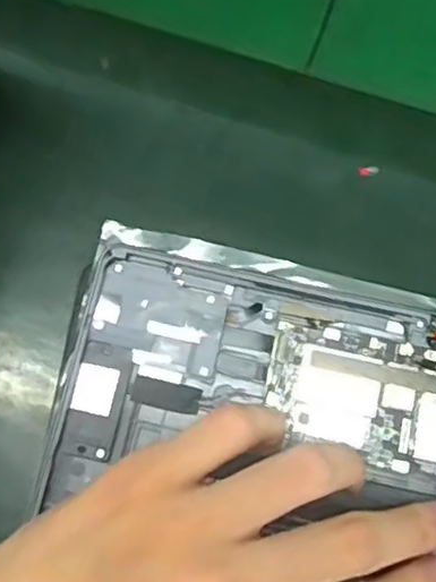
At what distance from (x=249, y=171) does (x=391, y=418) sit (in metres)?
0.15

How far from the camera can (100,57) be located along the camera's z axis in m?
0.37

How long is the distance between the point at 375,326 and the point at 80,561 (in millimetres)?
129

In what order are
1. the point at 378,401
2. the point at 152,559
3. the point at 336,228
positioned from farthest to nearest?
the point at 336,228 > the point at 378,401 > the point at 152,559

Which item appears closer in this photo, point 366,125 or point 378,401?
point 378,401

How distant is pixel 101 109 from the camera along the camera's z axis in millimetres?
352

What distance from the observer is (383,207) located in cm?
35.4

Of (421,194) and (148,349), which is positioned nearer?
(148,349)

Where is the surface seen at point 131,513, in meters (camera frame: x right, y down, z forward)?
(-0.024, 0.063, 0.209)

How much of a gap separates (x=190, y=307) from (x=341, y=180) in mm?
131

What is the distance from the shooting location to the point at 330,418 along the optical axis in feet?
0.84

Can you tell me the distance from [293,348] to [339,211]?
11.5 centimetres

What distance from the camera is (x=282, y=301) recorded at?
26.6 centimetres

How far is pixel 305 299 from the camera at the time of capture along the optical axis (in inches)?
10.52

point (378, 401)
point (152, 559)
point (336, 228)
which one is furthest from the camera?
point (336, 228)

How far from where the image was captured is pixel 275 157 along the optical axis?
0.36m

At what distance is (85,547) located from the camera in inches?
8.27

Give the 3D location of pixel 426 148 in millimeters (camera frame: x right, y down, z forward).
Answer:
(108, -74, 361)

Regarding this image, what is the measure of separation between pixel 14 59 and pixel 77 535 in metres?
0.23

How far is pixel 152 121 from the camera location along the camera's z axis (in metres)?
0.36

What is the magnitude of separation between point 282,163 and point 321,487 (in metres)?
0.20

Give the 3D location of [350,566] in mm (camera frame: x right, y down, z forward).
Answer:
(38, 78, 207)
